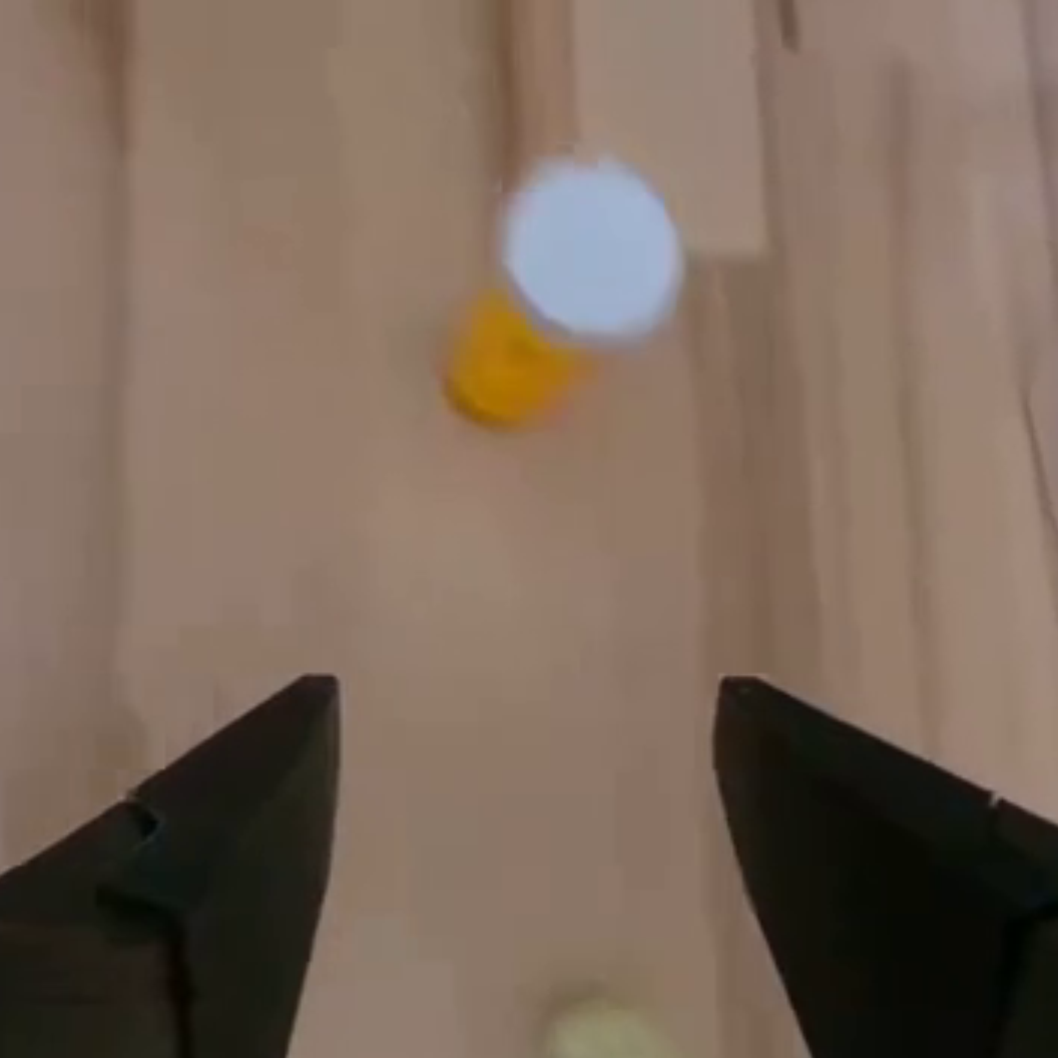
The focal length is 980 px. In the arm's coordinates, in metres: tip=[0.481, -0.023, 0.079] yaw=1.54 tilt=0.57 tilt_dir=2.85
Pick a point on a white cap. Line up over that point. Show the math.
White cap: at (590, 238)
Going straight down, the gripper lands at: (443, 719)
Gap right in the image ≈ 0.011 m
Gap up in the image ≈ 0.066 m
Image right, in the arm's axes = (cos(yaw), sin(yaw)) = (cos(1.54), sin(1.54)) = (0.031, 1.000)
Image up, in the arm's axes = (-sin(yaw), cos(yaw)) = (-1.000, 0.031)
Move = gap right · image right + gap up · image up = 0.011 · (0.031, 1.000) + 0.066 · (-1.000, 0.031) = (-0.066, 0.013) m
New position = tip + move = (0.481, -0.023) + (-0.066, 0.013) = (0.415, -0.010) m
Distance to move = √((-0.066)² + 0.013²) = 0.067 m
Already lined up (within 0.02 m)? 0.067 ≥ 0.02, so no
